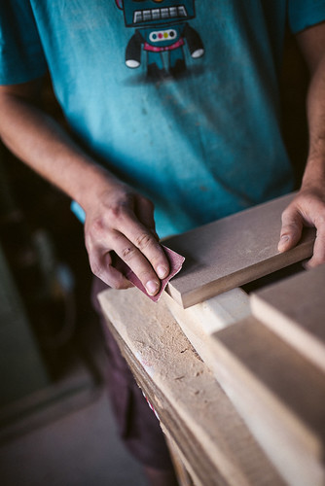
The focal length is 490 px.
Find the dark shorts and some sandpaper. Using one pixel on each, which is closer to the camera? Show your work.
Dark shorts: pixel (130, 402), depth ≈ 91.1 cm
Sandpaper: pixel (173, 271), depth ≈ 59.2 cm
Compare the depths: 59.2 < 91.1
Closer to the camera: sandpaper
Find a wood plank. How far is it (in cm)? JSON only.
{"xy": [233, 253], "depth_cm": 61.8}
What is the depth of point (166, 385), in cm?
54.1
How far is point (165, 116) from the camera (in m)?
0.763
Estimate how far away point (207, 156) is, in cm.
80.3
